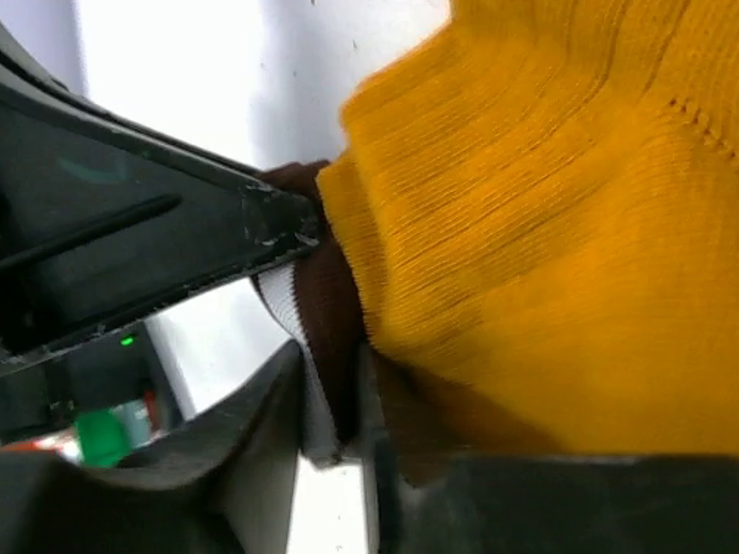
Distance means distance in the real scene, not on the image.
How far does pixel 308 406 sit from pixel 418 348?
0.118ft

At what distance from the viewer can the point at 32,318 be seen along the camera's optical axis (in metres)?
0.140

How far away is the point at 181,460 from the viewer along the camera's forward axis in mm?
73

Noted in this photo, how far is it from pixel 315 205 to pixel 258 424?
63mm

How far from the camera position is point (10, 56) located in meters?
0.145

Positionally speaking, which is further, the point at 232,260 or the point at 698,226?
the point at 232,260

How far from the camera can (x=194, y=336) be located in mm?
356

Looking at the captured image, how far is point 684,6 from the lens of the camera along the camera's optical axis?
0.066 m

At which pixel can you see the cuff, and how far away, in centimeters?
(337, 330), 13.5 centimeters

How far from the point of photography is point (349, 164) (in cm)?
12.6

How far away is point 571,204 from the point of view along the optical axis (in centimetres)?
8.9

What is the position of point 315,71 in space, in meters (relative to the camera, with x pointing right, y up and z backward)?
(-0.014, 0.053, -0.147)

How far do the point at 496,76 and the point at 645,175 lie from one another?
0.031m

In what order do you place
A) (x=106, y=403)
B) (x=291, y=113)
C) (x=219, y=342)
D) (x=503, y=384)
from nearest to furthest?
1. (x=503, y=384)
2. (x=291, y=113)
3. (x=219, y=342)
4. (x=106, y=403)

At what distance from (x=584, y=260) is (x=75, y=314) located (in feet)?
0.392

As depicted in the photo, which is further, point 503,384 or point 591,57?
point 503,384

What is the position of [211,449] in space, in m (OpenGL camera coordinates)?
(-0.022, -0.024, -0.078)

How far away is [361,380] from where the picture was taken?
4.96 inches
